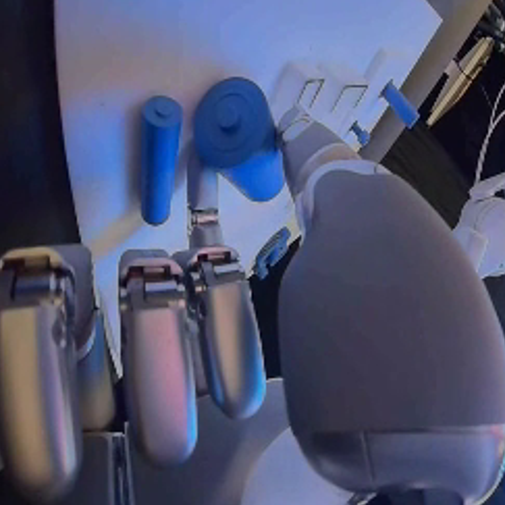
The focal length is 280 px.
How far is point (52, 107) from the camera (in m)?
0.072
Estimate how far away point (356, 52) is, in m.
0.186
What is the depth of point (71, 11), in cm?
5.4
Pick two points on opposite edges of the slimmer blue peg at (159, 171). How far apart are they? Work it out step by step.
Actual size ~ 4.8 cm
Edges: (157, 225), (163, 96)
Size in the image = sqrt((163 - 157)**2 + (225 - 96)**2) = 129 px
